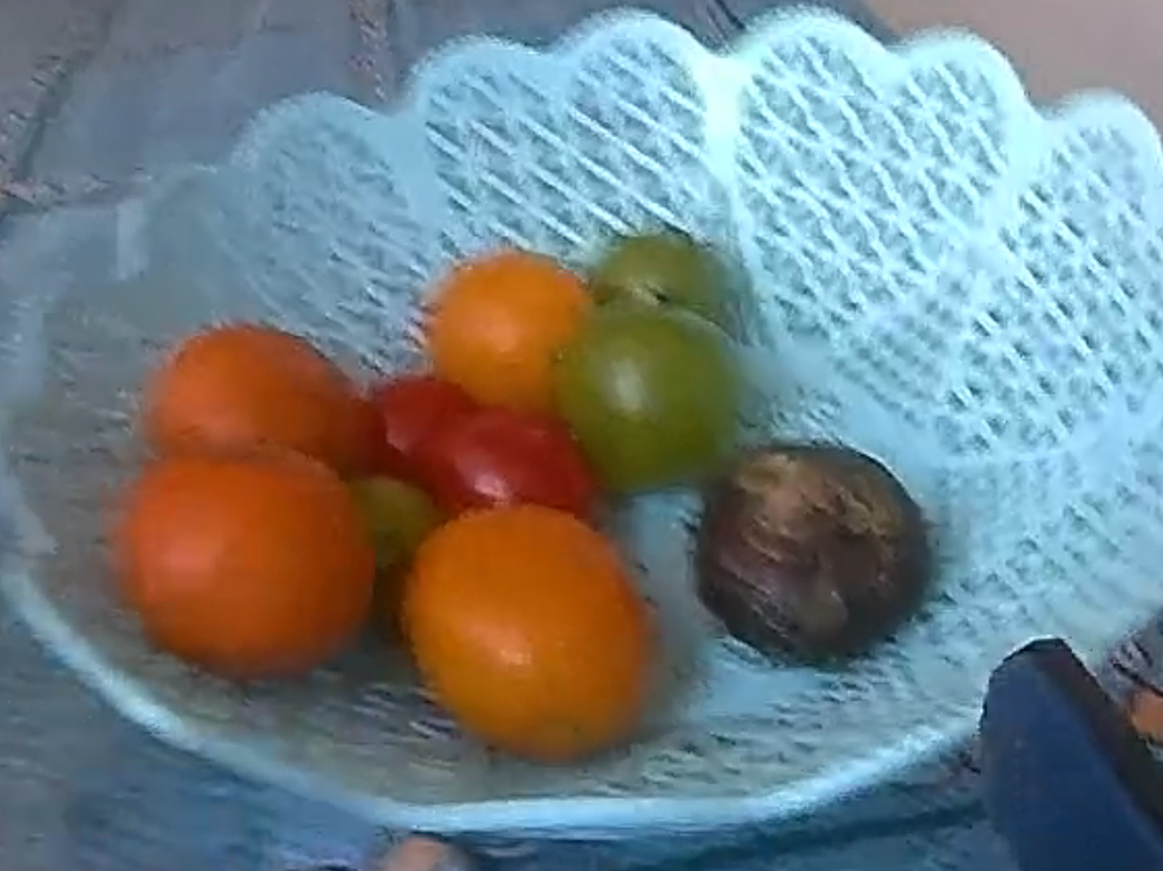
* **the light blue lattice bowl camera depth:** 9.7 inches
* **the green fruit seen at (641, 378) width across:** 1.3 inches
* **camera range to the green fruit seen at (641, 378):** 9.0 inches
* **d(the dark brown fruit seen at (813, 556), the light blue lattice bowl seen at (987, 285)):** 3.4 inches
